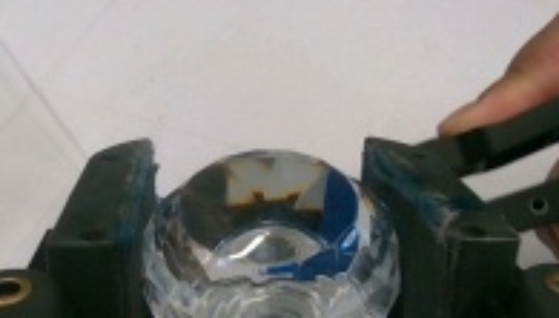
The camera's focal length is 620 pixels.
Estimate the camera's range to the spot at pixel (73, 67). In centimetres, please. Roughly 33.9 cm.
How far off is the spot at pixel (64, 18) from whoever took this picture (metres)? Looks like 0.366 m.
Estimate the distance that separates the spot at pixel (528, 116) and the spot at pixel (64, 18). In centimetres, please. I get 29.3 cm.
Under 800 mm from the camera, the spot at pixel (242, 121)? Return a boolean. True
